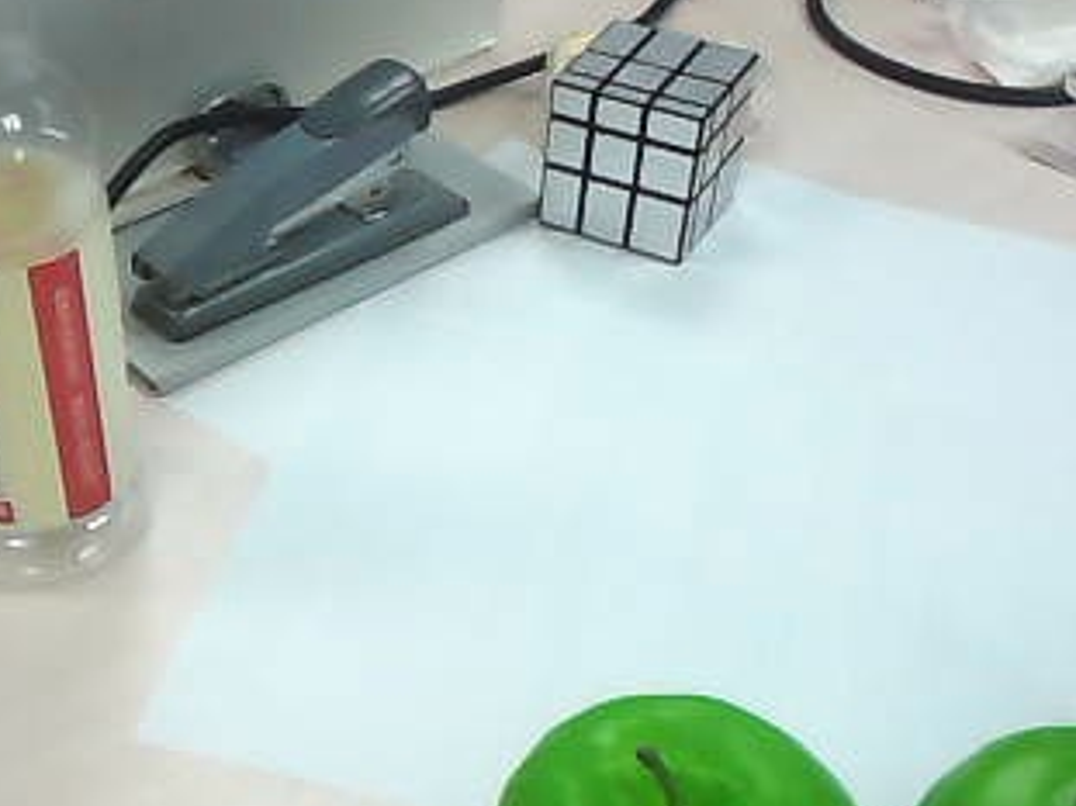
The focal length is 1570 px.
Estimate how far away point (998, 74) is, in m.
0.679
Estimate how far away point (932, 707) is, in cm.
42.4
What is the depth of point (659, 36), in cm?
57.9
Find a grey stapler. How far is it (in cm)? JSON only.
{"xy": [326, 195], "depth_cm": 54.4}
